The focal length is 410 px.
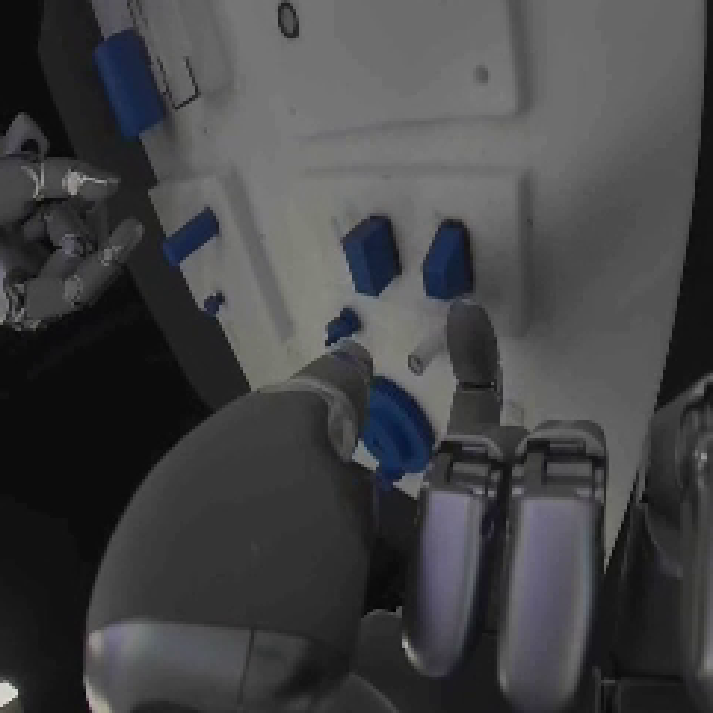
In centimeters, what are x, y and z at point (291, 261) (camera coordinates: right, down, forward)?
(-4.1, -4.8, 25.2)

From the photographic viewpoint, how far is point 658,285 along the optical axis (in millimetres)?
105

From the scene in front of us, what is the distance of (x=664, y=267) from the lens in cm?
10.2

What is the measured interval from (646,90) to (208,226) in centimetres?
25.3

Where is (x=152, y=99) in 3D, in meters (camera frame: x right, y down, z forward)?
(-0.150, -0.151, 0.257)

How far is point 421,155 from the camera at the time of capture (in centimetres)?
14.7

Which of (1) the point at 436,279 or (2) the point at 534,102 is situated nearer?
(2) the point at 534,102

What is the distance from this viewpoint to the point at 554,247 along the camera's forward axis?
12.7 cm

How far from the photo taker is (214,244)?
0.290m

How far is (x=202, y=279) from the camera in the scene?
0.343 meters

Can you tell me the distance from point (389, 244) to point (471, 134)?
2.06 inches

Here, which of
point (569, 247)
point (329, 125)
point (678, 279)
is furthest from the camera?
point (329, 125)

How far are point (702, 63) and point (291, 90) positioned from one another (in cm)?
15.3

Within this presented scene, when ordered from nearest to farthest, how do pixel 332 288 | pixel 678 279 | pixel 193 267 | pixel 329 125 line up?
1. pixel 678 279
2. pixel 329 125
3. pixel 332 288
4. pixel 193 267

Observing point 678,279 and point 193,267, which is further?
point 193,267

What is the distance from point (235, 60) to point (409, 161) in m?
0.113

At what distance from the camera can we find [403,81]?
126mm

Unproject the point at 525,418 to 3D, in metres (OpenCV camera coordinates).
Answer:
(0.078, 0.023, 0.178)

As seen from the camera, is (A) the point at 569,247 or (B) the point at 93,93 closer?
(A) the point at 569,247

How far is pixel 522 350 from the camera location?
0.160 metres

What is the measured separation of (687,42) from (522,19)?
46 millimetres

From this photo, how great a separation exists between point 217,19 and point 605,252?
0.205m

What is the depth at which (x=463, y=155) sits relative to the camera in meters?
0.135
